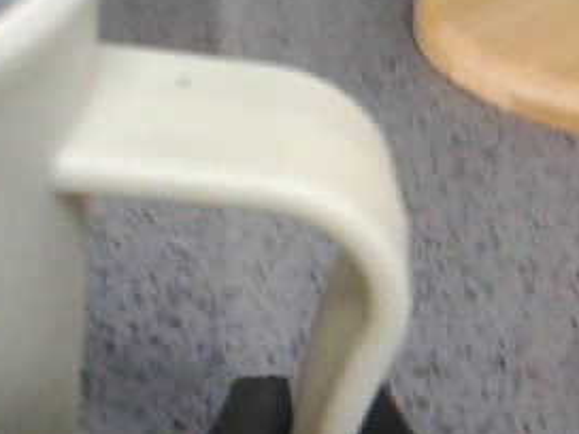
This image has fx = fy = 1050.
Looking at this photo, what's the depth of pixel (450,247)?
22.9 cm.

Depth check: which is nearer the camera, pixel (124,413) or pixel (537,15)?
Pixel (124,413).

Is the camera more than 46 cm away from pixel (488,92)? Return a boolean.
False

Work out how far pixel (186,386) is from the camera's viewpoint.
19.2 cm.

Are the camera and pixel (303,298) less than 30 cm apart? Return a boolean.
True

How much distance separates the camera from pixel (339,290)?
8.8 cm.

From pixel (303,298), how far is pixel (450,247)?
3.7 cm.

